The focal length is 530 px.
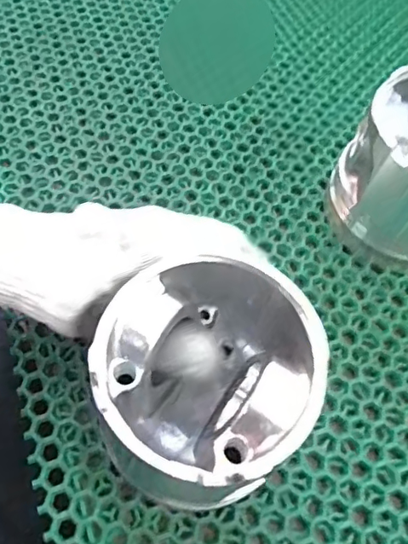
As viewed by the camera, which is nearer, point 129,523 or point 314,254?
point 129,523

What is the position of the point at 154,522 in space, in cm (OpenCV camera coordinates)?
(-2.5, 11.8, 26.7)

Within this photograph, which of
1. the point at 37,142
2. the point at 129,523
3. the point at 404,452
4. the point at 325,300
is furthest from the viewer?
the point at 37,142

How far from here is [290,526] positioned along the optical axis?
0.274 meters

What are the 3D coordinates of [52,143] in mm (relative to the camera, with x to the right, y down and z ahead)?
(-111, -94, 371)

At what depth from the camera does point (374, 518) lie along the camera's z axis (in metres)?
0.280

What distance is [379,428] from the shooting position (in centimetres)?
30.1

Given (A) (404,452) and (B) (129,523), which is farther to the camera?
(A) (404,452)

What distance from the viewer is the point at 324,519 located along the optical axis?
0.277m

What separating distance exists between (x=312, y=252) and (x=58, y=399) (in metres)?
0.179

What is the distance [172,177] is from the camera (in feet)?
1.214

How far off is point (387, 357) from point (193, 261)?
0.146 metres

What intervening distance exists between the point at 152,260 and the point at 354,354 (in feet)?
0.476

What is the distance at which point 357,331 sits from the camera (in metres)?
0.328

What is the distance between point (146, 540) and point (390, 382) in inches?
6.11

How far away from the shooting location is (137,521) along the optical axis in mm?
266

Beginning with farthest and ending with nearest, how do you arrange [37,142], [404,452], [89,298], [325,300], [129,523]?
[37,142], [325,300], [404,452], [129,523], [89,298]

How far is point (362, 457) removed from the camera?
0.293 metres

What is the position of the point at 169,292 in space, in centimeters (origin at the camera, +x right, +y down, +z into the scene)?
(-1.6, 0.8, 23.4)

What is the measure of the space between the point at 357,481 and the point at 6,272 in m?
0.203

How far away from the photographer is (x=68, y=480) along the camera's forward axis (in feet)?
0.882

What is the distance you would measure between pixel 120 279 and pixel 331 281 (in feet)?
0.521

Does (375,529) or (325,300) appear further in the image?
(325,300)
